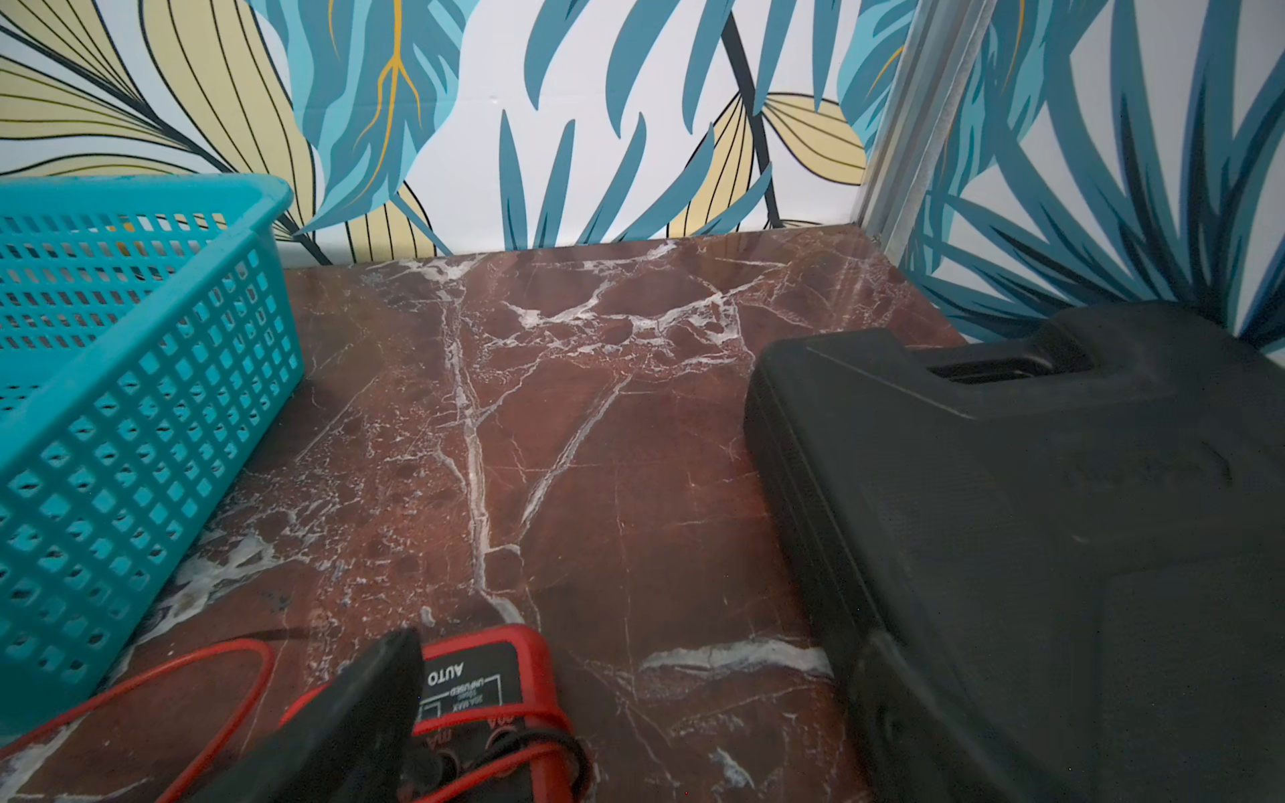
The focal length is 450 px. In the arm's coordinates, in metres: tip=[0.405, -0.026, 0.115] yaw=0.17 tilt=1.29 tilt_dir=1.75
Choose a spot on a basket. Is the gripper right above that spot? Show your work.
Basket: at (149, 344)
Spot straight below the gripper: (636, 764)
Gap right in the image ~ -0.176 m
Gap up in the image ~ 0.094 m
Image right, in the arm's axes = (cos(yaw), sin(yaw)) = (cos(0.17), sin(0.17)) = (0.986, 0.169)
Image up, in the arm's axes = (-sin(yaw), cos(yaw)) = (-0.169, 0.986)
Move = gap right * image right + gap up * image up = -0.176 * (0.986, 0.169) + 0.094 * (-0.169, 0.986) = (-0.189, 0.063) m
Target = tip + move = (0.405, -0.026) + (-0.189, 0.063) = (0.216, 0.037) m
Length of the move = sqrt((-0.189)**2 + 0.063**2) = 0.199 m
Lined up (within 0.02 m)? 0.199 >= 0.02, so no
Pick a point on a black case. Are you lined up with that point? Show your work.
Black case: at (1028, 500)
Spot straight below the gripper: (636, 764)
Gap right in the image ~ 0.137 m
Gap up in the image ~ 0.059 m
Image right, in the arm's axes = (cos(yaw), sin(yaw)) = (cos(0.17), sin(0.17)) = (0.986, 0.169)
Image up, in the arm's axes = (-sin(yaw), cos(yaw)) = (-0.169, 0.986)
Move = gap right * image right + gap up * image up = 0.137 * (0.986, 0.169) + 0.059 * (-0.169, 0.986) = (0.125, 0.081) m
Target = tip + move = (0.405, -0.026) + (0.125, 0.081) = (0.530, 0.055) m
Length of the move = sqrt(0.125**2 + 0.081**2) = 0.149 m
Lined up (within 0.02 m)? 0.149 >= 0.02, so no
